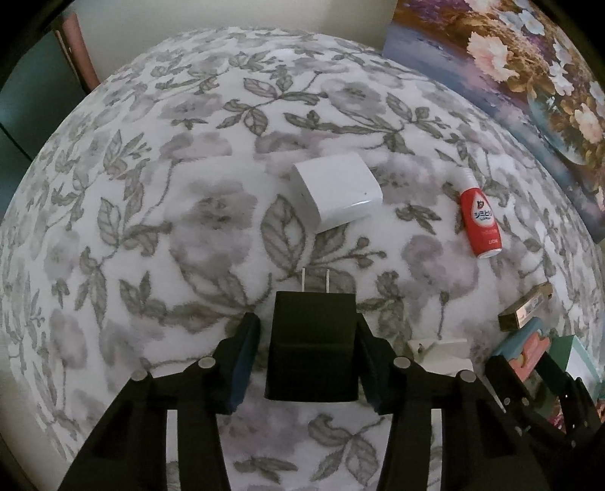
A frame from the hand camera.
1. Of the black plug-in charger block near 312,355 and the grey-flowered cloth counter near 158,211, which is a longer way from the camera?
The grey-flowered cloth counter
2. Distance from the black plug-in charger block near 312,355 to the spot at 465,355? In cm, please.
11.4cm
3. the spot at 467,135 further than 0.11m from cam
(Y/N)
Y
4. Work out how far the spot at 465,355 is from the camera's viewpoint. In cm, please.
12.1cm
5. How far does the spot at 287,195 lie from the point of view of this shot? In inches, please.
5.8in
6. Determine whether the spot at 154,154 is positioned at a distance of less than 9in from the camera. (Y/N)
Y
